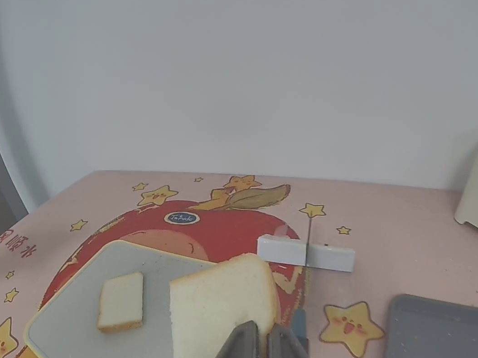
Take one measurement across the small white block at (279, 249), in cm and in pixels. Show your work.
Actual span ≈ 5.8 cm
Opposite edges: (257, 247), (305, 252)
Span in the image = √((305 - 257)² + (252 - 247)²) = 48 px
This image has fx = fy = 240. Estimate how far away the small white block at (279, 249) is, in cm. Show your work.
Depth = focal length × actual span / span in the image = 240 × 5.8 / 48 = 29.0 cm
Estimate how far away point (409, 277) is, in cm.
24.4
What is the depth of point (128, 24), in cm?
38.0
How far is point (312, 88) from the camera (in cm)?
38.0
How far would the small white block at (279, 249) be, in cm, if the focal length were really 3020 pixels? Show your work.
Depth = focal length × actual span / span in the image = 3020 × 5.8 / 48 = 364.9 cm
